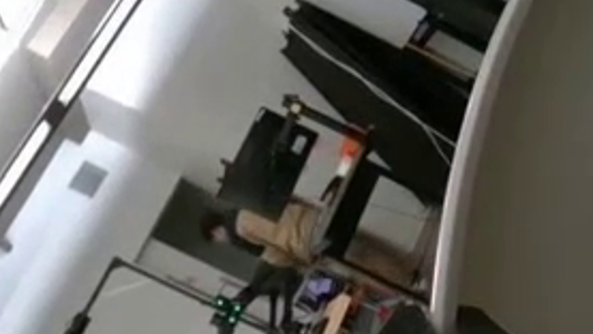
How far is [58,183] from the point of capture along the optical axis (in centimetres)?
448.9

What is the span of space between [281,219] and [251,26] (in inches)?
63.95

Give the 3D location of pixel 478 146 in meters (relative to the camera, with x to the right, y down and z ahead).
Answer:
(0.029, -0.003, 0.107)

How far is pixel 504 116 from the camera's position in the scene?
11.9 centimetres

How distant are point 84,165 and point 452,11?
285.5 cm

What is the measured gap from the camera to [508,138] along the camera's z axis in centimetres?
12.0

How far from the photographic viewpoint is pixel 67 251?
4402 mm

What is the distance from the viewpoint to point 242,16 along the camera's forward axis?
4752mm

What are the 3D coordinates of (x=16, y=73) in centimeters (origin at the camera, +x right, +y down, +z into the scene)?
(-151.5, -49.7, 399.9)

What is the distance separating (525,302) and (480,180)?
23 millimetres

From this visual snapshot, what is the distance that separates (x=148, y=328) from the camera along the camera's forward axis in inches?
151.44

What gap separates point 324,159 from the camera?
3723 millimetres

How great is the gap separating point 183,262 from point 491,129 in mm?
4375

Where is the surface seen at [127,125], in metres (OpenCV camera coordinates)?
(-1.056, -0.254, 4.558)

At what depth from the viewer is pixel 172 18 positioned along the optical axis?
15.449 feet

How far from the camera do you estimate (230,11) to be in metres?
4.75

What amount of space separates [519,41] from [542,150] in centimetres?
2.0
